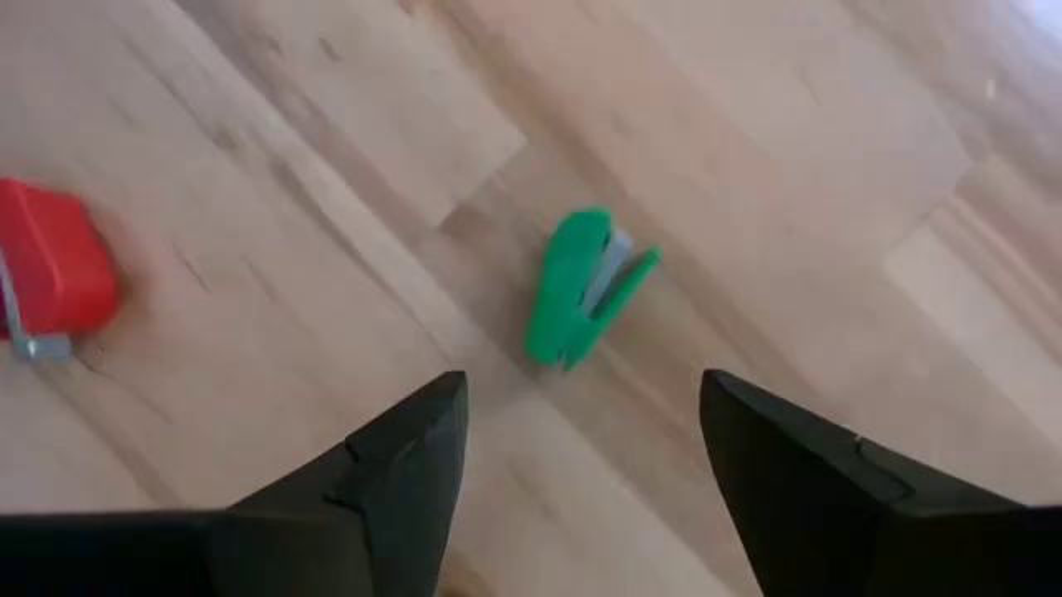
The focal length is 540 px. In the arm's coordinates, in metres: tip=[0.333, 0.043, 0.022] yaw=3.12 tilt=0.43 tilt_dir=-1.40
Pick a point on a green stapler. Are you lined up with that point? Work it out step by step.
Green stapler: at (584, 310)
Spot straight below the gripper: (591, 376)
Error right in the image ≈ -0.001 m
Error up in the image ≈ 0.017 m
Image right, in the arm's axes = (cos(yaw), sin(yaw)) = (cos(3.12), sin(3.12)) = (-1.000, 0.022)
Image up, in the arm's axes = (-sin(yaw), cos(yaw)) = (-0.022, -1.000)
Move = error right · image right + error up · image up = -0.001 · (-1.000, 0.022) + 0.017 · (-0.022, -1.000) = (0.001, -0.017) m
Goal = tip + move = (0.333, 0.043) + (0.001, -0.017) = (0.334, 0.026) m
Distance to move = √(0.001² + (-0.017)²) = 0.017 m
Lined up (within 0.02 m)? 0.017 < 0.02, so yes
